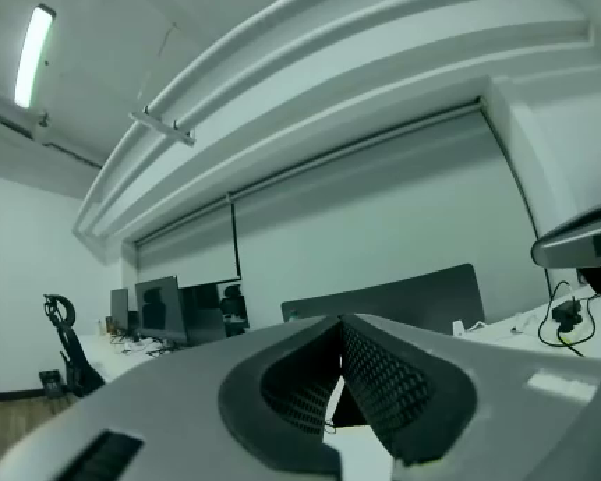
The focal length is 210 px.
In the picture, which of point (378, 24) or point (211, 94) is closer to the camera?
point (378, 24)

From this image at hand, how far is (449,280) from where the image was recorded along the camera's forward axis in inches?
25.10

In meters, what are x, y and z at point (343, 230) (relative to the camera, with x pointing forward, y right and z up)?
(1.134, 0.234, 0.051)

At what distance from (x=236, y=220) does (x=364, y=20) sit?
143.4 centimetres

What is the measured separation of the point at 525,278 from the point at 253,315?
158.4 cm

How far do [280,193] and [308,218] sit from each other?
0.278 m

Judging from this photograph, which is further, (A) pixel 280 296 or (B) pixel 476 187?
(A) pixel 280 296

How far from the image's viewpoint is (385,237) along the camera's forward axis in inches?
40.01

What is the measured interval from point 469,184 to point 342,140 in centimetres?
72.2

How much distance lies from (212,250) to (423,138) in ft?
5.487

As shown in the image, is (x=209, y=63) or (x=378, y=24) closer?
(x=378, y=24)

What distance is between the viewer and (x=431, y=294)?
66.9 centimetres

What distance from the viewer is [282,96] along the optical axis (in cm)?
101.1

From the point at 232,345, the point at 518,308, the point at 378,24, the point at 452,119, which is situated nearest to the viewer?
the point at 232,345

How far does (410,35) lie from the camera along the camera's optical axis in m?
0.650

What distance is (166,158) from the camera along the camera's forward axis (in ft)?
5.159

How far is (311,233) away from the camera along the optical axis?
48.60 inches

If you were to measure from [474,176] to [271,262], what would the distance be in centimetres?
127.1

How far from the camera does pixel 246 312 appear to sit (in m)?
1.481

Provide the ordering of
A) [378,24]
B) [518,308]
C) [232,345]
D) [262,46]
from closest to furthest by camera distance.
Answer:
[232,345] < [378,24] < [518,308] < [262,46]

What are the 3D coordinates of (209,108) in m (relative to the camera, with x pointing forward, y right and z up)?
(0.995, -0.519, 0.693)

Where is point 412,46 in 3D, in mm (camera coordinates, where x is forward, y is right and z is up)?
(652, 494, 916)

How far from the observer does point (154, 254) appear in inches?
87.81
